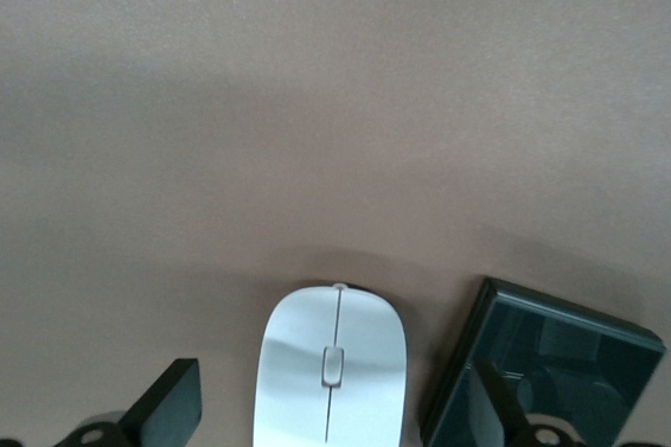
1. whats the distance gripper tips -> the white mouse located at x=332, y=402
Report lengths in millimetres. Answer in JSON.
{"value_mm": 5}
